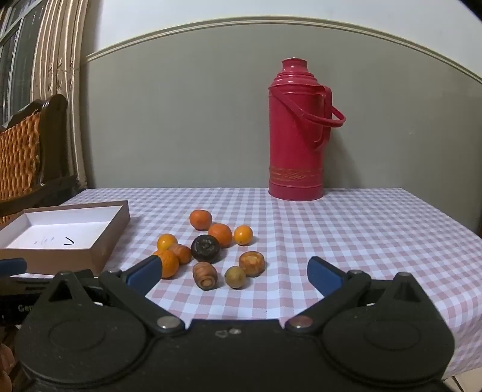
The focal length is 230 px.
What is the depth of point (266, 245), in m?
0.35
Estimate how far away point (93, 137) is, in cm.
72.1
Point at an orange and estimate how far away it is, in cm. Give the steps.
Location: (221, 232)
Edges: (212, 225), (231, 242)
Span in pixels = sqrt((231 - 212)**2 + (242 - 225)**2) = 25 px
True span ~ 4.0 cm
Depth = focal length * true span / span in pixels = 230 * 4.0 / 25 = 36.8 cm
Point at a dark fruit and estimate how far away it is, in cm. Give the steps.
Location: (205, 248)
Edges: (191, 246), (220, 249)
Span in pixels = sqrt((220 - 191)**2 + (249 - 246)**2) = 29 px
True span ~ 4.1 cm
Depth = focal length * true span / span in pixels = 230 * 4.1 / 29 = 32.5 cm
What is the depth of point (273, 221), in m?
0.43
